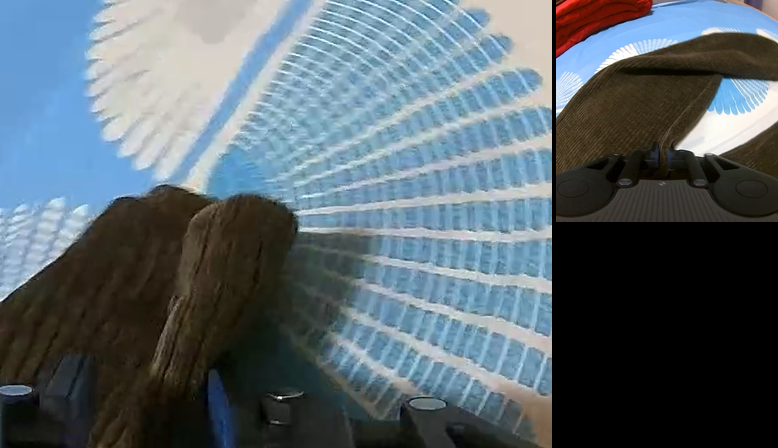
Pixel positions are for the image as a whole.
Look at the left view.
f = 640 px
Q: Depth of the spot at (531, 389) from the viewer?
A: 0.158 m
Q: Compute the depth of the spot at (347, 61) in camera coordinates.
A: 0.238 m
Q: By what amount is the spot at (106, 88) deeper than the spot at (363, 145)?
A: 0.088 m
